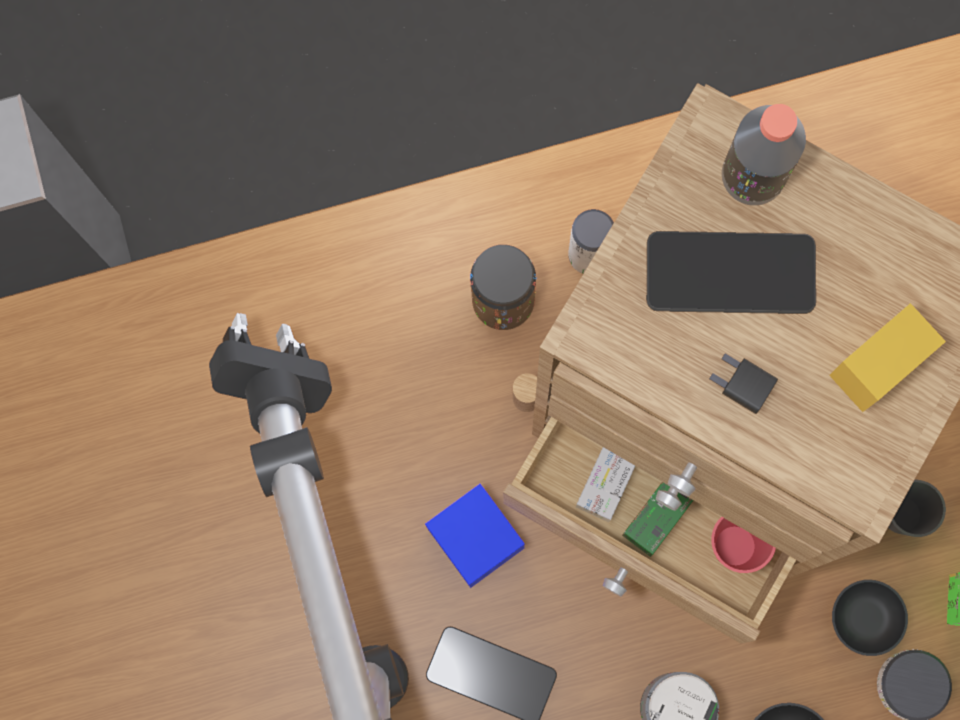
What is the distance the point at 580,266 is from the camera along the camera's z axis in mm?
2302

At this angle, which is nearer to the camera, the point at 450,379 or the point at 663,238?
the point at 663,238

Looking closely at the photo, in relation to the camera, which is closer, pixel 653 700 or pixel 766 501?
pixel 766 501

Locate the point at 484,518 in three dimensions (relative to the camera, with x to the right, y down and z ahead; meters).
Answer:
(0.005, 0.191, 2.207)

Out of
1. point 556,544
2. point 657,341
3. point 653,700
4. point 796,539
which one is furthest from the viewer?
point 556,544

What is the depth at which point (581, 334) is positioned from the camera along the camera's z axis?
5.622ft

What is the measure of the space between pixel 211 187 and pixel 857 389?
6.031 ft

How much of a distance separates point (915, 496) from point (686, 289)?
2.255 feet

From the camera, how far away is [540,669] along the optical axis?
7.363 ft

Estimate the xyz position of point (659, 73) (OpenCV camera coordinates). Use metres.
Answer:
(0.322, -0.514, 3.292)

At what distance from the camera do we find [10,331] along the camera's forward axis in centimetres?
233.7

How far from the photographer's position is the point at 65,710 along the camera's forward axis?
88.68 inches

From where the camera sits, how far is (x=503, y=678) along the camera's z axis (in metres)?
2.243

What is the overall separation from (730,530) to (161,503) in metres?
0.712

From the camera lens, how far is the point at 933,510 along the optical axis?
2228 mm

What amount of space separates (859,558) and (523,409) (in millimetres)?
455

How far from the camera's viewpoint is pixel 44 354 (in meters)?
2.331

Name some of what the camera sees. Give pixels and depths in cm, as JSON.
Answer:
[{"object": "can", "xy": [587, 237], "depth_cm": 220.9}, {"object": "phone", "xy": [491, 674], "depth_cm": 224.4}]
